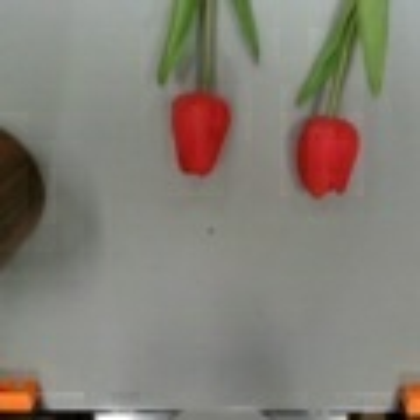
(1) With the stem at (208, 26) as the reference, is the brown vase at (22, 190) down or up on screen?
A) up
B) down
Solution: B
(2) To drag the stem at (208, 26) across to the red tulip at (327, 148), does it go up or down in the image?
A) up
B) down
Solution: B
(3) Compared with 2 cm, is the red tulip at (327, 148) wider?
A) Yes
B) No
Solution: A
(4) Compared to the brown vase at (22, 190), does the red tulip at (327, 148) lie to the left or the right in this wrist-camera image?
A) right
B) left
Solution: A
